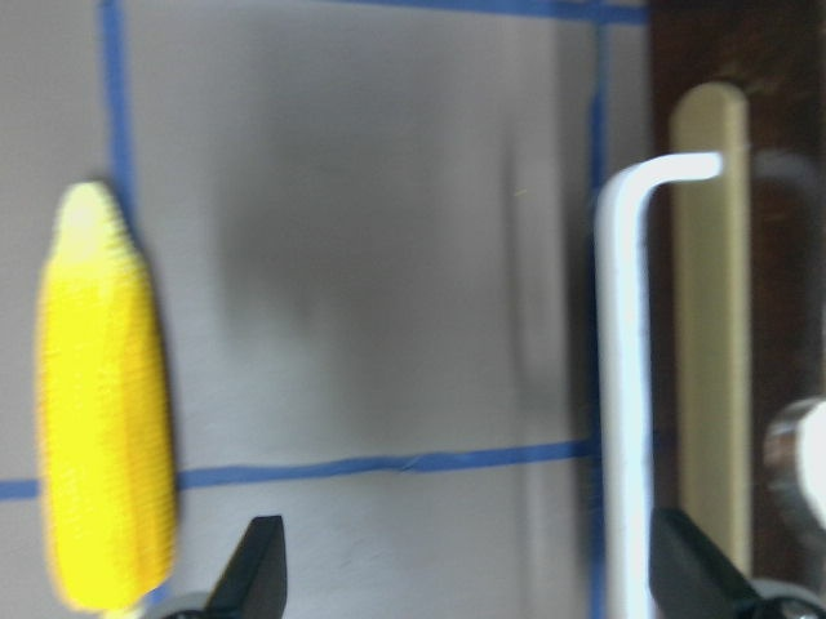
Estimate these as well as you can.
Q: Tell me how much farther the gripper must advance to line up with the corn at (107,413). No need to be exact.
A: 9 centimeters
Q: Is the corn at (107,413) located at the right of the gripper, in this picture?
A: nope
